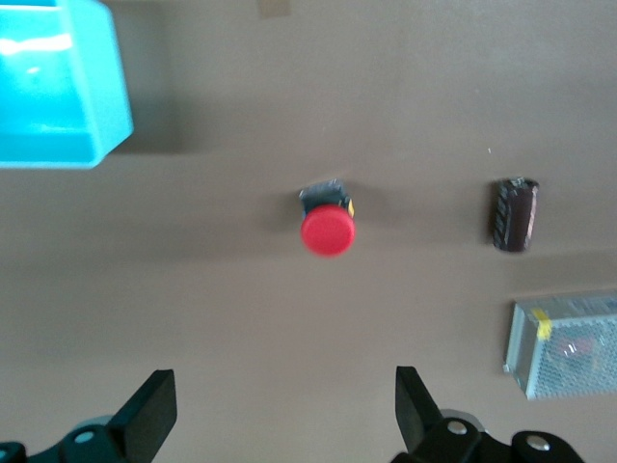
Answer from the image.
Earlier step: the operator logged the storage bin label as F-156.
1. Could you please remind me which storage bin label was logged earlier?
The storage bin label logged earlier was F-156.
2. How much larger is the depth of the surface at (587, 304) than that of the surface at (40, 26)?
9.5 centimetres
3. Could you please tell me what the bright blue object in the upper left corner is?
A blue plastic bin
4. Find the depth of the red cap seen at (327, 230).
25.7 centimetres
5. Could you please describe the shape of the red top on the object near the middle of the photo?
The red top looks round, like a disc.
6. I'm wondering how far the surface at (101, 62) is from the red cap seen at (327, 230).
18.9 centimetres
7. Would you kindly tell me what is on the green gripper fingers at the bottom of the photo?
The gripper fingers at the bottom are actually black rather than green, and metal screws are visible on them.
